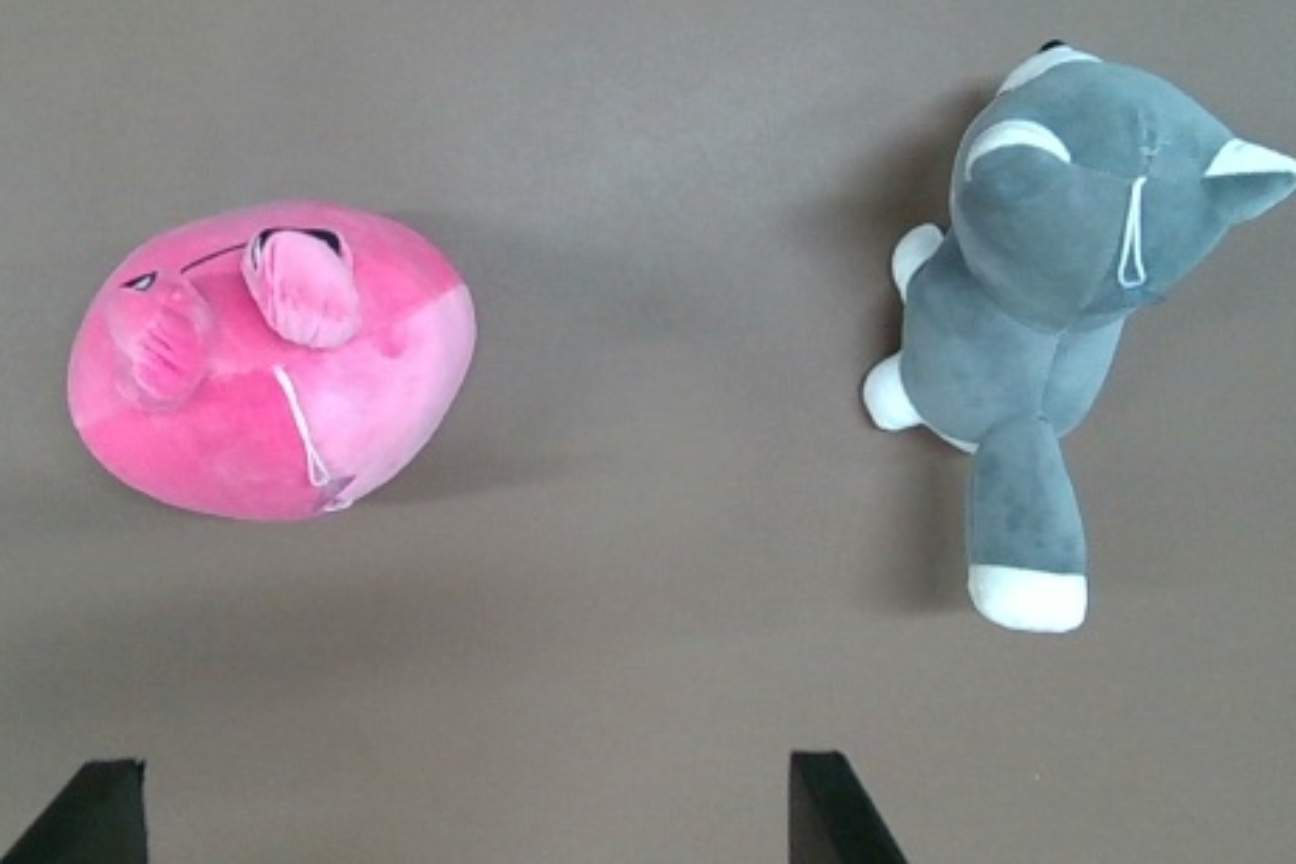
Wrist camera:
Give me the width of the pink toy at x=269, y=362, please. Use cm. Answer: 17 centimetres
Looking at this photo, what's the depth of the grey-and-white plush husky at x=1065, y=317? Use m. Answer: 0.49 metres
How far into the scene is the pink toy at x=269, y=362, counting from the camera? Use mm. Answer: 441 millimetres
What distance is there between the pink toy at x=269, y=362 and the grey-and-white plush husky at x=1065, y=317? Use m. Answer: 0.35 metres
